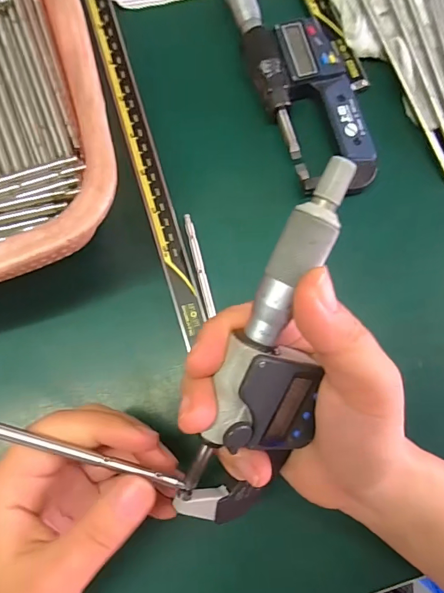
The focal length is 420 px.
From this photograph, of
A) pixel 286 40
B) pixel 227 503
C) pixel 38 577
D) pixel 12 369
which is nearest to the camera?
pixel 38 577

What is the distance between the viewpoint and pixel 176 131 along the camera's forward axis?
30.2cm

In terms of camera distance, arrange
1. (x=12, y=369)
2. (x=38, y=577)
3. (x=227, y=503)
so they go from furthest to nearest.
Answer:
(x=12, y=369) > (x=227, y=503) > (x=38, y=577)

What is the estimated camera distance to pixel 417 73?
29.7 centimetres

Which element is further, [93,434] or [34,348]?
[34,348]

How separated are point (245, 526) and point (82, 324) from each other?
0.550ft

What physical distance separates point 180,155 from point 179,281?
87 millimetres

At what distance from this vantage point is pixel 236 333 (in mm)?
161

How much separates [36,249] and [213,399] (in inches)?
4.13

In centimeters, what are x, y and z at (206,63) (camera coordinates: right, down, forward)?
(-1.0, -14.7, 31.1)

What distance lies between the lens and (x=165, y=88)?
1.008 ft

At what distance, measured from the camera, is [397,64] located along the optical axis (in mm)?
296

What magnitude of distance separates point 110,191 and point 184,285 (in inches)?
3.03

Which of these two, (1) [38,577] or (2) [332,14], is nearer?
(1) [38,577]

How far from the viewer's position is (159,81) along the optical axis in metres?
0.308

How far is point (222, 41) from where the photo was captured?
1.024ft

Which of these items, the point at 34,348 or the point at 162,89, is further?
the point at 162,89

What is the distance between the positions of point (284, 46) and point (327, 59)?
0.092ft

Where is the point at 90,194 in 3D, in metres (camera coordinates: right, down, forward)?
(-0.060, -0.043, 0.204)

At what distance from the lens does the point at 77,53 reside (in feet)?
0.724

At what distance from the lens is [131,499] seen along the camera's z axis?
6.15 inches

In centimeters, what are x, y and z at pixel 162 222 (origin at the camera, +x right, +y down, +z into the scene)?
(-3.7, -4.1, 27.5)

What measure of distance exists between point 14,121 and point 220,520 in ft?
0.841
